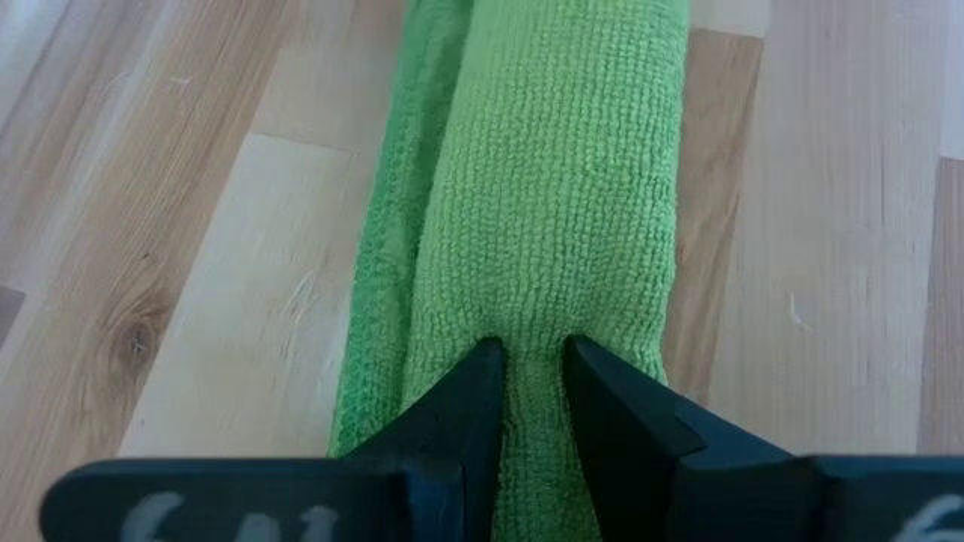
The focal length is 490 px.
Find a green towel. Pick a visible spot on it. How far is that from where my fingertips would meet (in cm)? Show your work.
Where the fingertips would meet: at (531, 361), depth: about 11.0 cm
Green towel: at (517, 249), depth: about 9.9 cm
Ahead = object depth - fingertip depth = 9.9 - 11.0 = -1.1 cm
Right of the fingertips: about -0.4 cm
Down from the fingertips: about -2.5 cm
Straight-line distance = sqrt(ahead^2 + right^2 + down^2) = sqrt((-1.1)^2 + (-0.4)^2 + (-2.5)^2) = 2.8 cm
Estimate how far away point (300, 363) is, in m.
0.111
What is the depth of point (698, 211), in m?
0.107
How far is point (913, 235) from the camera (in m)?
0.100
